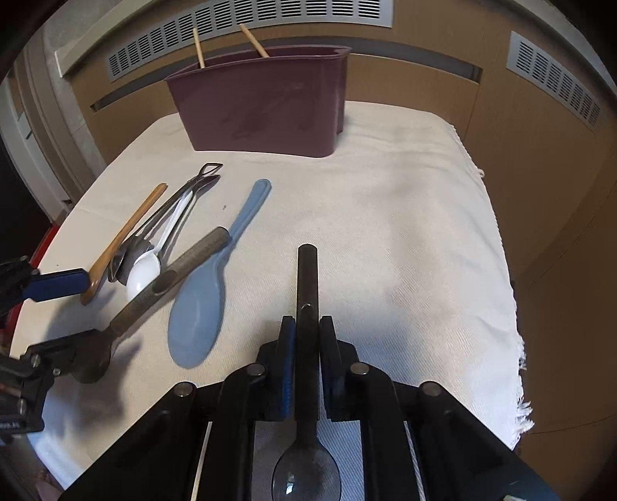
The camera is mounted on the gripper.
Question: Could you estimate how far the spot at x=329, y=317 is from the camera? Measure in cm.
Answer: 11.9 centimeters

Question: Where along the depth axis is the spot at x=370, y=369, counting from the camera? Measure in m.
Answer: 0.079 meters

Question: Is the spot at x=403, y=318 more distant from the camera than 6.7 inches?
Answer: No

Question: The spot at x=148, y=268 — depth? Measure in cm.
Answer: 13.8 centimeters

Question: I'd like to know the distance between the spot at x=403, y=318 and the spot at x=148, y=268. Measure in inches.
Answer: 6.6 inches

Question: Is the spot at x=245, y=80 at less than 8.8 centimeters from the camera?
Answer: No

